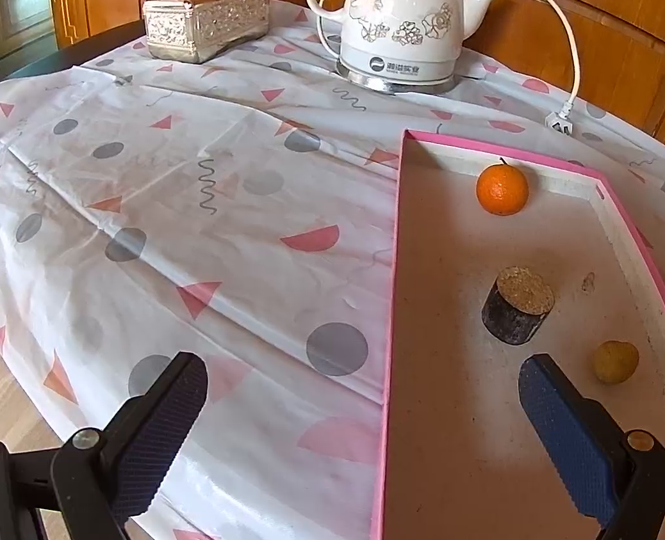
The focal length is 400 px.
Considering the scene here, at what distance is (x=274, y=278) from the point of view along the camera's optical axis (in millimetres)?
224

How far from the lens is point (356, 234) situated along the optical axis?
25.5cm

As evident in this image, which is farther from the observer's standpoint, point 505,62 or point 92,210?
point 505,62

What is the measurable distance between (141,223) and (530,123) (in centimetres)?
35.9

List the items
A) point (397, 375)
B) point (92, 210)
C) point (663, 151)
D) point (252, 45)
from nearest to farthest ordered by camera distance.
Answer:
point (397, 375), point (92, 210), point (663, 151), point (252, 45)

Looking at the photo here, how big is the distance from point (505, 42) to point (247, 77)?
0.353 metres

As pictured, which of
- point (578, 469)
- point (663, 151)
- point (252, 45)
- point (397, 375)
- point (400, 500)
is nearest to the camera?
point (578, 469)

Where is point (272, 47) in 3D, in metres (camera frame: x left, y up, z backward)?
(0.092, 0.321, -0.501)

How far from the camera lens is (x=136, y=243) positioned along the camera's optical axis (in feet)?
0.767

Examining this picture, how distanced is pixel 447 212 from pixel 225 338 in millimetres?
173

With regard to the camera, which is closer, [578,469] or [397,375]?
[578,469]

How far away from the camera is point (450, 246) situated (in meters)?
0.248

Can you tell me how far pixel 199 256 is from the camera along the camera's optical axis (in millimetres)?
231

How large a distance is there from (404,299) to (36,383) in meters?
0.234

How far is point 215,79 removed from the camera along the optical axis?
0.418 meters

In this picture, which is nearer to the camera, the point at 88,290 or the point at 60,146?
the point at 88,290

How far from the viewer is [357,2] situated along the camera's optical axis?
14.50 inches

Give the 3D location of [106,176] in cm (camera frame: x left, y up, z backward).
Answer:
(19.1, 7.4, -28.3)

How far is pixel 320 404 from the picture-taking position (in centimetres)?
17.6

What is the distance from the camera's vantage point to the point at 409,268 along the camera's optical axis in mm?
233

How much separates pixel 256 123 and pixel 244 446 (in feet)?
0.911

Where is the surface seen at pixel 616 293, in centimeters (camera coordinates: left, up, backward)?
(-20.1, -2.1, -22.8)

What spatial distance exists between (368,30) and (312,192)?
234 millimetres
